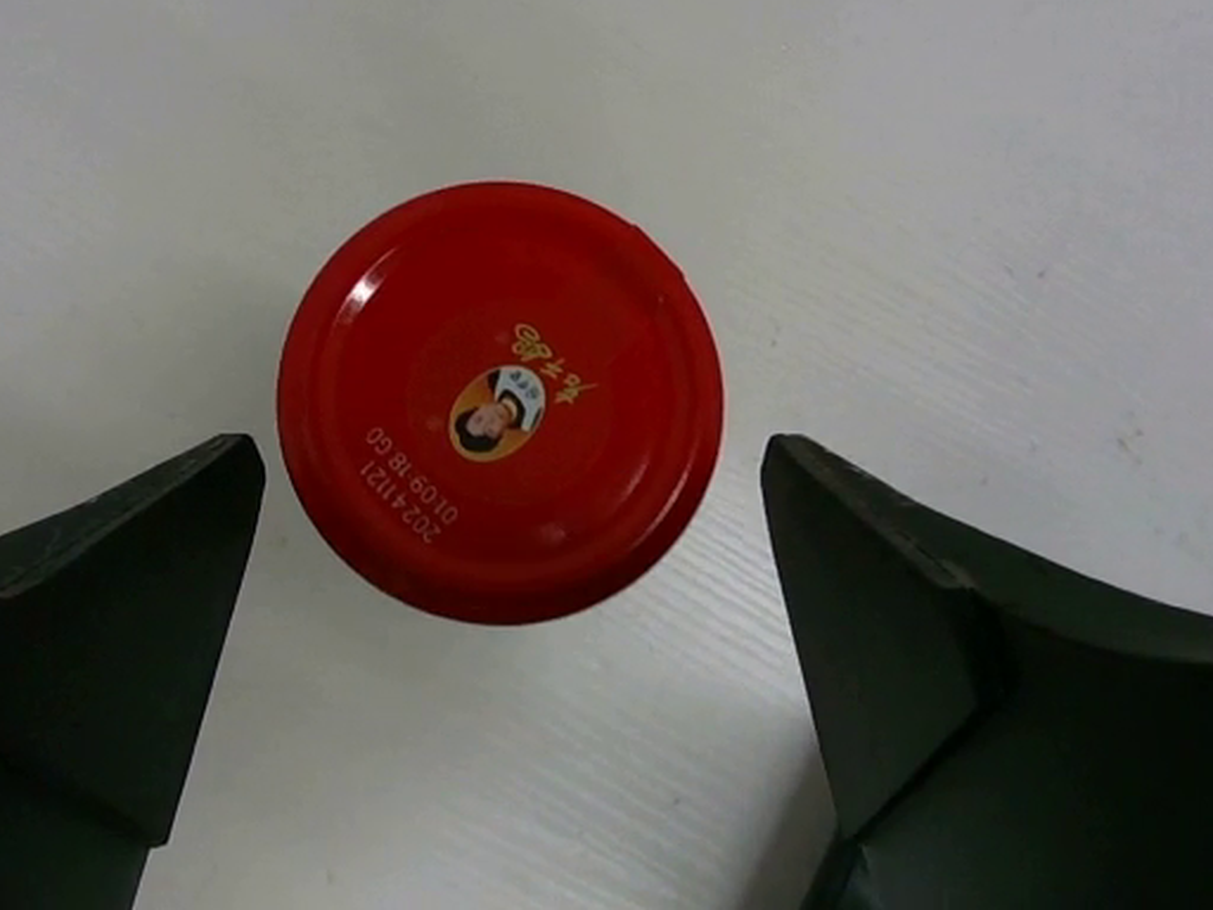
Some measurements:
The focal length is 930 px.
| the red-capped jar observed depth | 13 centimeters |
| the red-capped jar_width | 7 centimeters |
